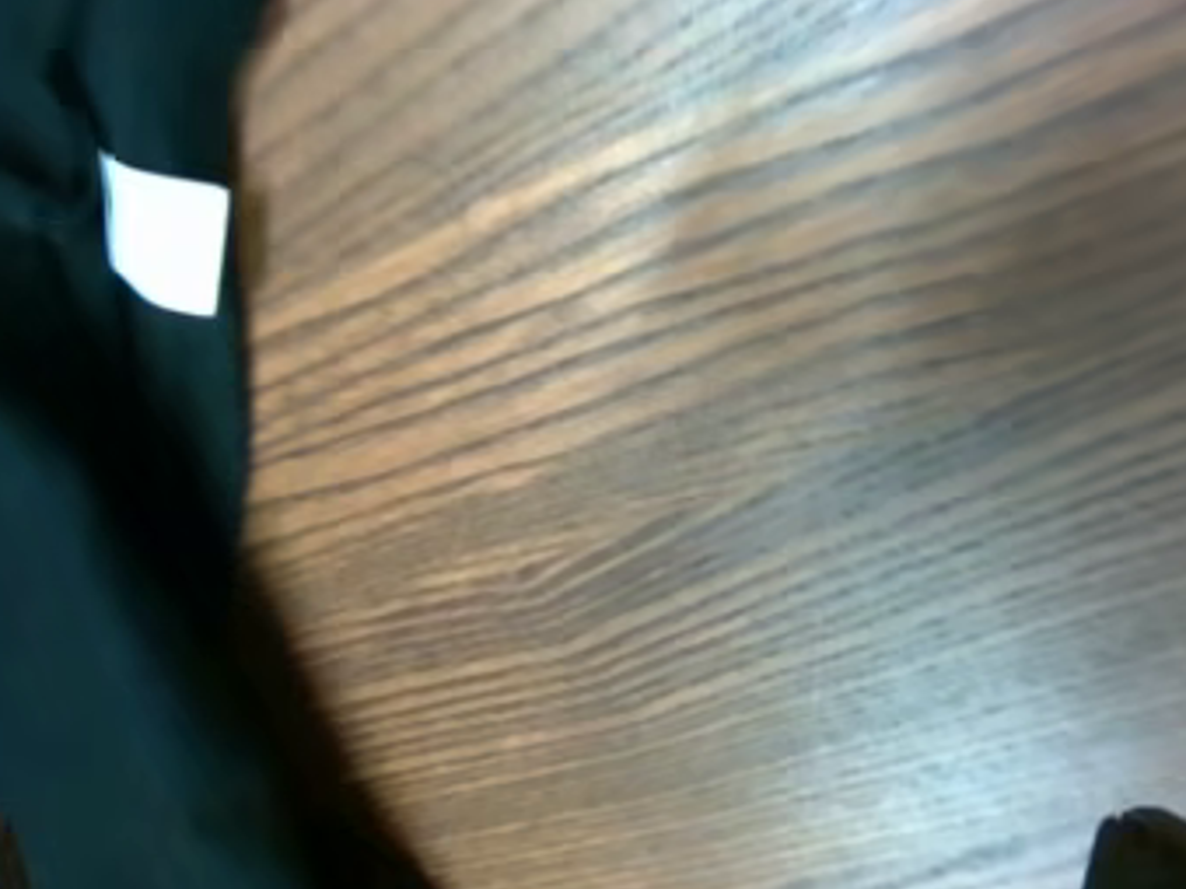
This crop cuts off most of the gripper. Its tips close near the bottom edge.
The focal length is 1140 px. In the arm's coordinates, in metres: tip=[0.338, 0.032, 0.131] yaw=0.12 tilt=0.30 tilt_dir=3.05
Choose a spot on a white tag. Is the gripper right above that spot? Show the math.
White tag: at (162, 208)
Spot straight below the gripper: (763, 388)
Gap right in the picture ≈ -0.125 m
Gap up in the picture ≈ 0.029 m
Picture right, in the arm's axes = (cos(yaw), sin(yaw)) = (cos(0.12), sin(0.12)) = (0.993, 0.120)
Picture up, in the arm's axes = (-sin(yaw), cos(yaw)) = (-0.120, 0.993)
Move = gap right · picture right + gap up · picture up = -0.125 · (0.993, 0.120) + 0.029 · (-0.120, 0.993) = (-0.128, 0.014) m
New position = tip + move = (0.338, 0.032) + (-0.128, 0.014) = (0.210, 0.046) m
Length of the move = √((-0.128)² + 0.014²) = 0.129 m
Lined up (within 0.02 m)? 0.129 ≥ 0.02, so no
